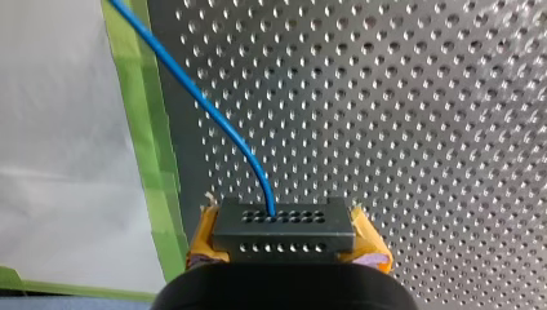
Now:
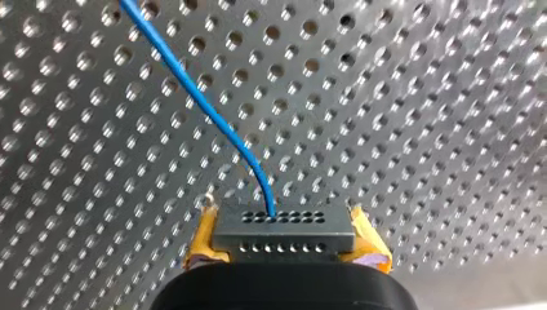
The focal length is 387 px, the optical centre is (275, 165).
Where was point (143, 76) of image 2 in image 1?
[345, 178]
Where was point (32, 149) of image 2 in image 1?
hidden
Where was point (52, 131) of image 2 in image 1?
[285, 195]
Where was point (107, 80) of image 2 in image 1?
[325, 177]
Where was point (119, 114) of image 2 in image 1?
[324, 193]
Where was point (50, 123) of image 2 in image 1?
[286, 191]
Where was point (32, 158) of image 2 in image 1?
hidden
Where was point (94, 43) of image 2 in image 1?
[325, 159]
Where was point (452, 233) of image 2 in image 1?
[511, 291]
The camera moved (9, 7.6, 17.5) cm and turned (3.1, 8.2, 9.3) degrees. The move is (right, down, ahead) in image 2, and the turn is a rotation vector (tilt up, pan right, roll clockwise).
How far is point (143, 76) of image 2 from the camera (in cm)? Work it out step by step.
In image 1: (345, 178)
Lens distortion: small
Corrected for the turn = (345, 178) rotated by (-3.1, -8.2, -9.3) degrees = (292, 192)
Disparity in x = 292 - 143 = 149 px
Pixels from centre = 292 - 275 = 17 px
Depth = (focal length × move right - pixels from centre × move ahead) / disparity = (387 × 9 - 17 × 17.5) / 149 = (3483 - 297.5) / 149 = 3185.5 / 149 = 21.4 cm
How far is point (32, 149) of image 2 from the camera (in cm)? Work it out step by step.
In image 1: hidden, so can't triangulate
Depth ≈ 23.4 cm
